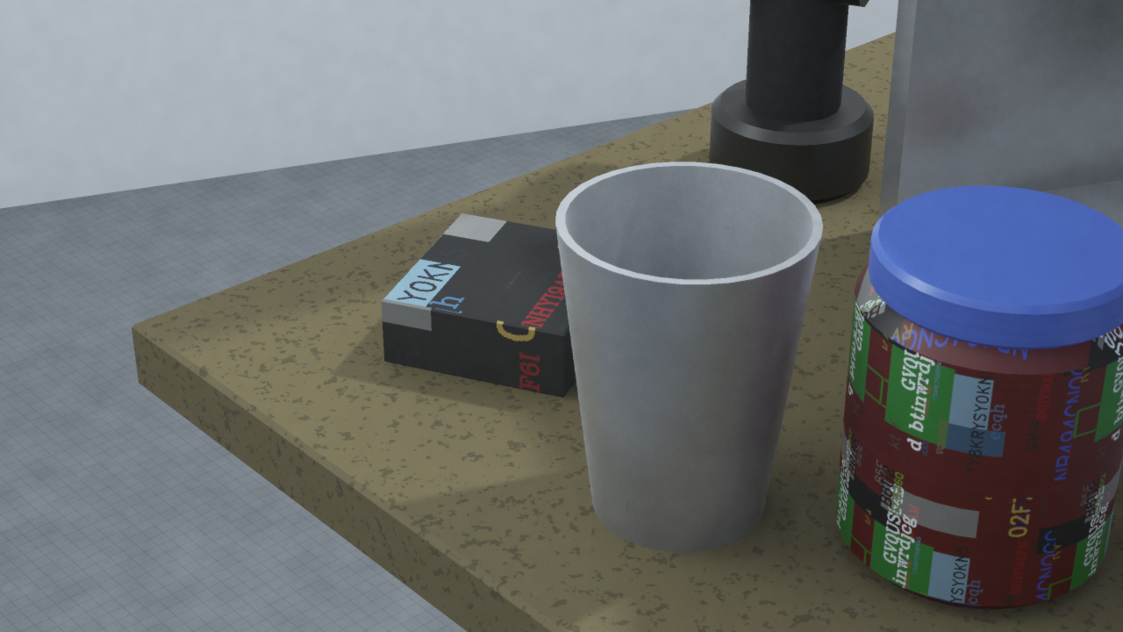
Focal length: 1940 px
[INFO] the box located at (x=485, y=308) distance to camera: 72 cm
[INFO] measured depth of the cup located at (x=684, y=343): 59 cm
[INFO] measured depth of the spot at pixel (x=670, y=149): 91 cm
